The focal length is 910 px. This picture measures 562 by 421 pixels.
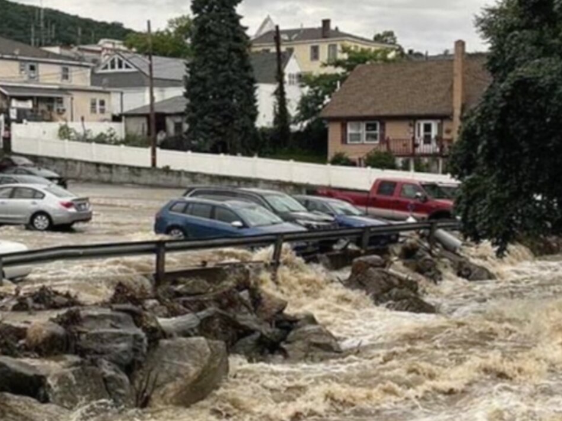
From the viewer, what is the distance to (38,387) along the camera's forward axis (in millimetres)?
12266

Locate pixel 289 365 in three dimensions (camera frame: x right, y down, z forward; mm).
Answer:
(157, 2749, 16018)

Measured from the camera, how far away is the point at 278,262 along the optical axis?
22.4 meters

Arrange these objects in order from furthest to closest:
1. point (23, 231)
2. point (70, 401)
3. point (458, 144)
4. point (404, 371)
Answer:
1. point (23, 231)
2. point (458, 144)
3. point (404, 371)
4. point (70, 401)

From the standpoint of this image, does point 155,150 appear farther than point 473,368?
Yes

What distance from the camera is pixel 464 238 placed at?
25.0 m

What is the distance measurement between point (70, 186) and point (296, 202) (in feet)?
84.3

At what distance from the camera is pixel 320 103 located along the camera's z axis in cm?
6419

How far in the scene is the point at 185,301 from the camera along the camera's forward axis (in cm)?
1824

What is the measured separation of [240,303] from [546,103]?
777 centimetres

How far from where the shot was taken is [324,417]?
13.1 m

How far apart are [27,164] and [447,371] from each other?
38.7m

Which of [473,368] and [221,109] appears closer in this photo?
[473,368]

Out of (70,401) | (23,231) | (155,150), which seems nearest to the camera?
(70,401)

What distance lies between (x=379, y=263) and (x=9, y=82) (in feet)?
174

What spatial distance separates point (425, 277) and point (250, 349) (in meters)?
10.1

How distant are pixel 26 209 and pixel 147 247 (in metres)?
10.5

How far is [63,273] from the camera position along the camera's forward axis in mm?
20309

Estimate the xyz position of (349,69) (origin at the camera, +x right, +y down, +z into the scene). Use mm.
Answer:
(5280, -10834, 69624)

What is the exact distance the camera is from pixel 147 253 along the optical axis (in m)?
19.9

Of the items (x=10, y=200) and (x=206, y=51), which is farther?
(x=206, y=51)

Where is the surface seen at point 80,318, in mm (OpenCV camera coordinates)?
(-3207, 1727, 14563)

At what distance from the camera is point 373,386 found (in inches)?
570
